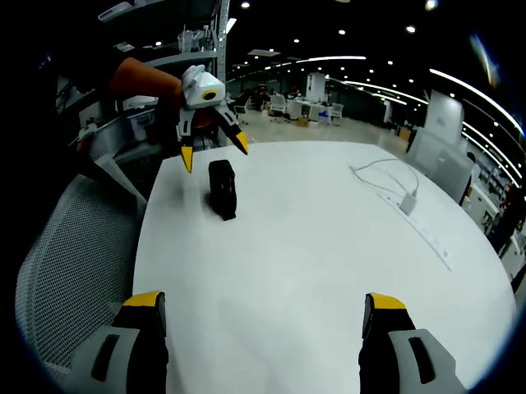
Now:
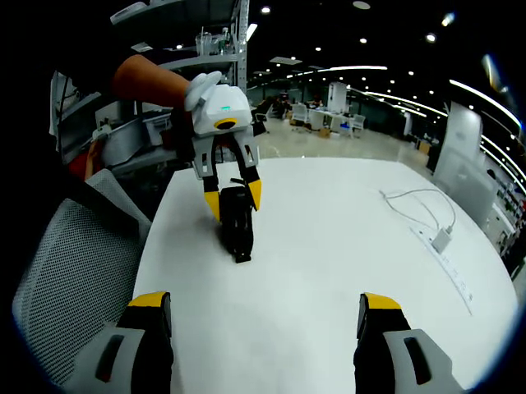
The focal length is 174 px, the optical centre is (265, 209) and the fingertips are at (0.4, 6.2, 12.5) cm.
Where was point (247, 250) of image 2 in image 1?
[232, 209]
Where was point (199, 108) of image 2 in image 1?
[190, 87]
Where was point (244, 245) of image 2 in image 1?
[230, 205]
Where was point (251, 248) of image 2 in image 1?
[236, 208]
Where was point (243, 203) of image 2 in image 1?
[228, 171]
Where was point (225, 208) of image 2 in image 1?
[213, 176]
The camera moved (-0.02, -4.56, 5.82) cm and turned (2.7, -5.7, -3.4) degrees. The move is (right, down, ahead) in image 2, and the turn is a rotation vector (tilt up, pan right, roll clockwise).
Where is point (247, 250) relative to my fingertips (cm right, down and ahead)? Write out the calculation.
Match in image 1: (232, 209)
Lens distortion: small
Corrected for the turn = (232, 209) rotated by (-2.7, 5.7, 3.4) degrees = (249, 216)
Shift in y = 216 - 250 = -34 px
Pixels from centre = 216 - 209 = 7 px
Depth = (focal length * move down - pixels from centre * move ahead) / shift = (174 * (-4.56) - 7 * 5.82) / (-34) = (-793.44 - 40.74) / (-34) = -834.18 / (-34) = 24.5 cm
Right of the camera: about -2.6 cm
Down from the camera: about 6.0 cm
From the fingertips = (right, down, depth) - fingertips = (-2.6, 6.0, 24.5) - (0.4, 6.2, 12.5) = (-3.0, -0.2, 12.0) cm
Between the fingers? no
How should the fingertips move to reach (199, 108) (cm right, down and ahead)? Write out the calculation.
Match in image 1: (190, 87)
Lens distortion: too large to triangulate
Depth by eye: about 18.3 cm
Right of the camera: about -8.4 cm
Down from the camera: about -12.8 cm
From the fingertips = (right, down, depth) - fingertips = (-8.4, -12.8, 18.3) - (0.4, 6.2, 12.5) = (-8.8, -19.0, 5.8) cm
Between the fingers? no
